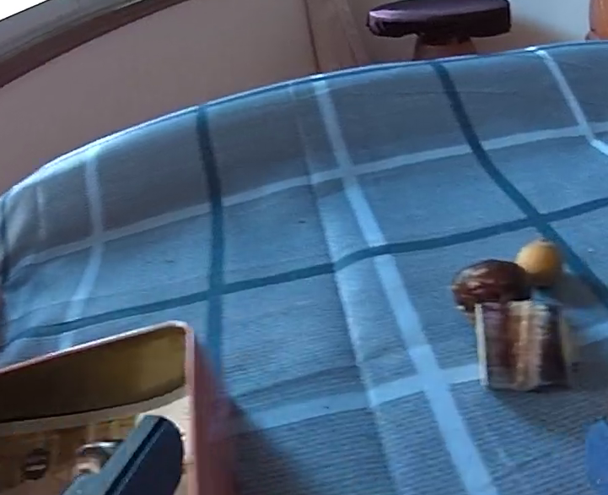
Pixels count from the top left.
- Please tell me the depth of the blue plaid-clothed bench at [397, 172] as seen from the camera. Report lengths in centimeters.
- Approx. 38.1 cm.
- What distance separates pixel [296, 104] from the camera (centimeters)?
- Approx. 42.0 cm.
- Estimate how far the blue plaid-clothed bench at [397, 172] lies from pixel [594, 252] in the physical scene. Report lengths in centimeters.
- Approx. 16.2 cm.
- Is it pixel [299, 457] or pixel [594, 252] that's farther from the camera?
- Pixel [594, 252].
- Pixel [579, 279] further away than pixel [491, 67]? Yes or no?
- No.
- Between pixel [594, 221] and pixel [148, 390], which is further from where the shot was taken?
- Pixel [594, 221].
